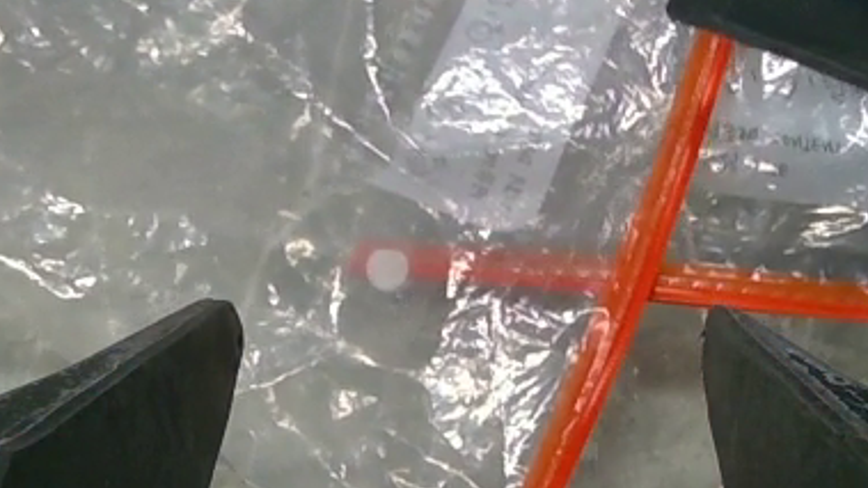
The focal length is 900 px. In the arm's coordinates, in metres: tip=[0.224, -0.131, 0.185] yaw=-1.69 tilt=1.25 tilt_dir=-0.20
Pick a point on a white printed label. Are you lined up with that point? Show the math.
White printed label: at (498, 111)
Spot straight below the gripper: (398, 452)
Gap right in the picture ≈ 0.032 m
Gap up in the picture ≈ 0.131 m
Picture right, in the arm's axes = (cos(yaw), sin(yaw)) = (cos(-1.69), sin(-1.69)) = (-0.119, -0.993)
Picture up, in the arm's axes = (-sin(yaw), cos(yaw)) = (0.993, -0.119)
Move = gap right × picture right + gap up × picture up = 0.032 × (-0.119, -0.993) + 0.131 × (0.993, -0.119) = (0.126, -0.047) m
New position = tip + move = (0.224, -0.131) + (0.126, -0.047) = (0.350, -0.178) m
Distance to move = √(0.126² + (-0.047)²) = 0.134 m
Lined up (within 0.02 m)? 0.134 ≥ 0.02, so no
